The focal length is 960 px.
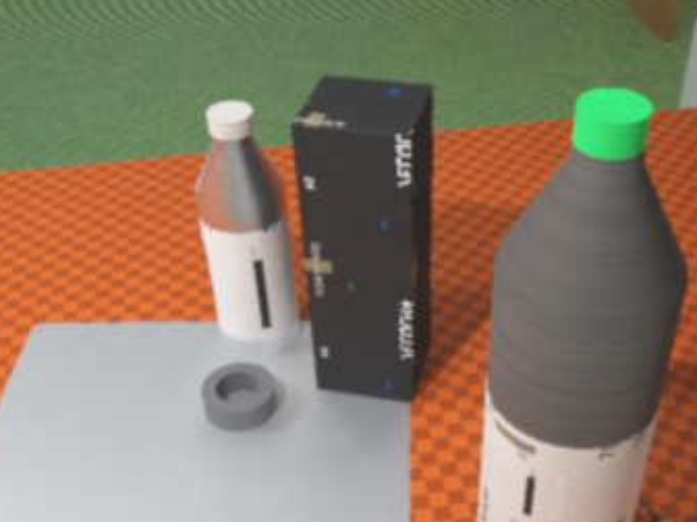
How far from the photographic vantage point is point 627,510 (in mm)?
489

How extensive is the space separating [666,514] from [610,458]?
0.18 metres

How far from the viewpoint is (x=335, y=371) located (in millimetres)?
694

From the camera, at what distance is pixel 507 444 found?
0.47 m

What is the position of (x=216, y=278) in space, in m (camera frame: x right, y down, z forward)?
(-0.097, 0.014, 0.715)

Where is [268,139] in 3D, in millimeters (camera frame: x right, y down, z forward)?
(-222, -337, 2762)

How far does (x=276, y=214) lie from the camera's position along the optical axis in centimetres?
68.5

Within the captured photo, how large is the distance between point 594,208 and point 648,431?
13.2 centimetres

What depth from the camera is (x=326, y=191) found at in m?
0.60

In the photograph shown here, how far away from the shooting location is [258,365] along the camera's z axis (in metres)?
0.71

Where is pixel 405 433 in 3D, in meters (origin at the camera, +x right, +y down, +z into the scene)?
(0.040, 0.122, 0.669)

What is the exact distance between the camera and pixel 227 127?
64.9 cm

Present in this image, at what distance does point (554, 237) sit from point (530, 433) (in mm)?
105

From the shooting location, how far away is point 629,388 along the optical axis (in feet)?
1.39

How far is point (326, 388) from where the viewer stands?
70.7 centimetres
